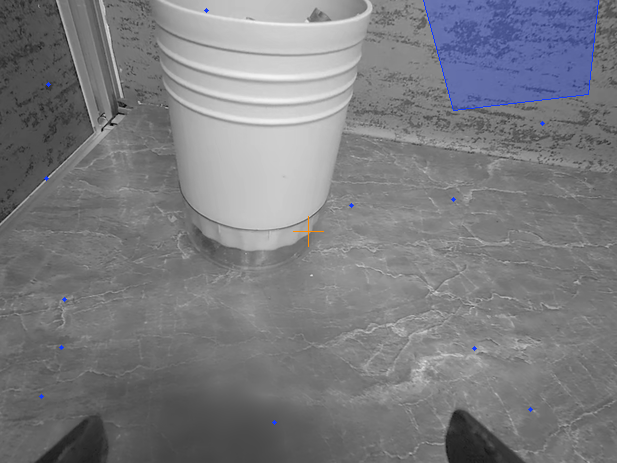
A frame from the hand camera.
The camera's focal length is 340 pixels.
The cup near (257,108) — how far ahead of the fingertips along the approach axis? Around 4.3 inches
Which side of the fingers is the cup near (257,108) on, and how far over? Left 0.3 inches
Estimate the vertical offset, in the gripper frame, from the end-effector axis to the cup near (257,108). Up 2.6 inches
